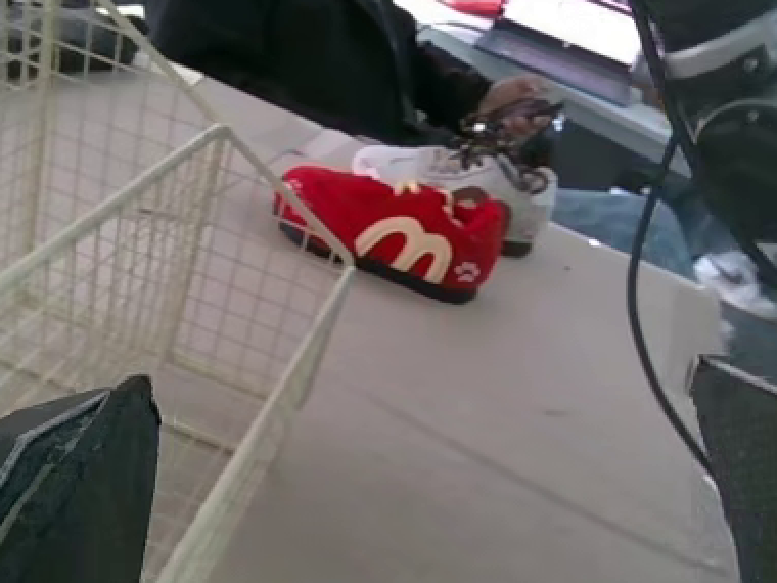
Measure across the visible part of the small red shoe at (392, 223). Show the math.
Real size ≈ 6.4 cm
Edges: (384, 278), (398, 185)
Size in the image = sqrt((398 - 384)^2 + (278 - 185)^2) = 94 px
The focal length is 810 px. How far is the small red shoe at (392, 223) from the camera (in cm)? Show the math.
Distance = focal length * real size / size in the image = 810 * 6.4 / 94 = 55.1 cm
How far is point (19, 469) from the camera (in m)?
0.070
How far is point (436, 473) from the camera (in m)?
0.402
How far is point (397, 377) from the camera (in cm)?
46.3
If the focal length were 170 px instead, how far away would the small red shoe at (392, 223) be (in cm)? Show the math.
Distance = focal length * real size / size in the image = 170 * 6.4 / 94 = 11.6 cm
